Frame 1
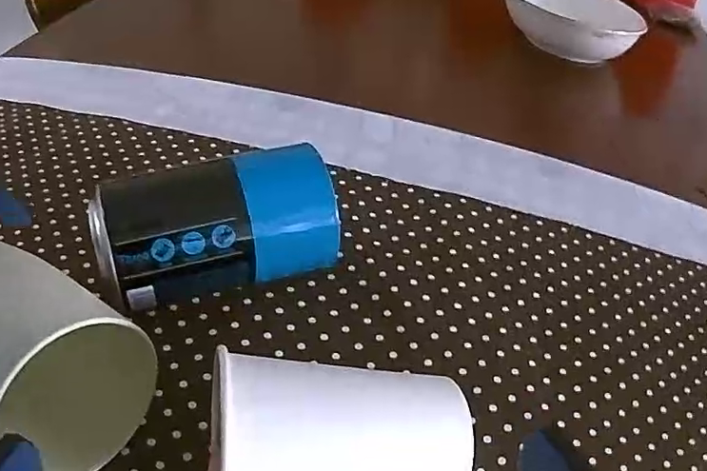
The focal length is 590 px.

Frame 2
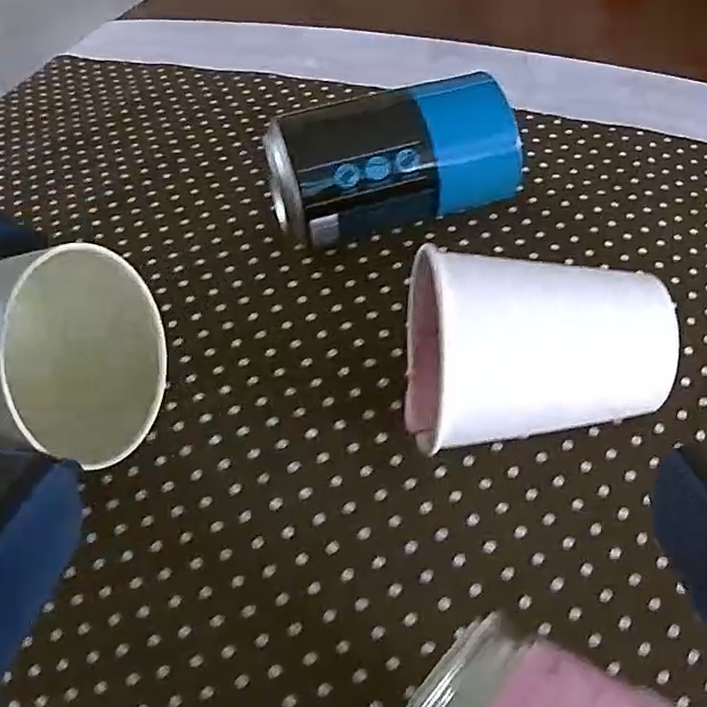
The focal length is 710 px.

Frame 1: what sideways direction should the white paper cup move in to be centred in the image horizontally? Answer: right
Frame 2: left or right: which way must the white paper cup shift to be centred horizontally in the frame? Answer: left
